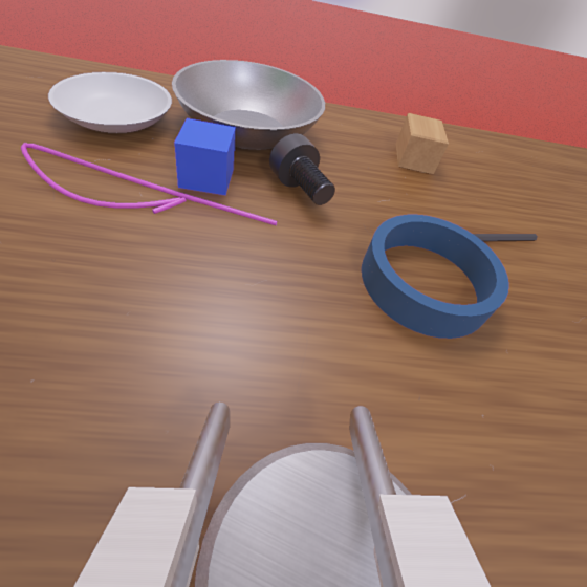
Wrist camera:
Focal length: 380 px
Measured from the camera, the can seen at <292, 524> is 12.7 centimeters away.
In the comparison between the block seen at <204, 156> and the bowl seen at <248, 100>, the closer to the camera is the block.
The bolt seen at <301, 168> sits 28.9 centimeters from the camera.
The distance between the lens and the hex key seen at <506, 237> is 31.0 centimeters.
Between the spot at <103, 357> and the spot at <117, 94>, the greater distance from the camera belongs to the spot at <117, 94>.
